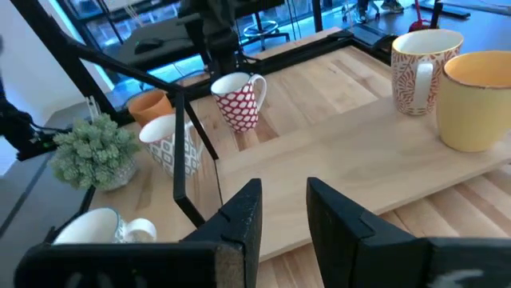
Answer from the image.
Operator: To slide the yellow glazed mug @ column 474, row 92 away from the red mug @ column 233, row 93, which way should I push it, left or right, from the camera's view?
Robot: right
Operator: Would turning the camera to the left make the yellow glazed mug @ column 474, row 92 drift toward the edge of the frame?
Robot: yes
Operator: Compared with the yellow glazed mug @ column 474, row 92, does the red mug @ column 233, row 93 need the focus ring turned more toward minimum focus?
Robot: no
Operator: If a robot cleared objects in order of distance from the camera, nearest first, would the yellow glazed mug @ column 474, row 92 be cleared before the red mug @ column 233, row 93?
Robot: yes
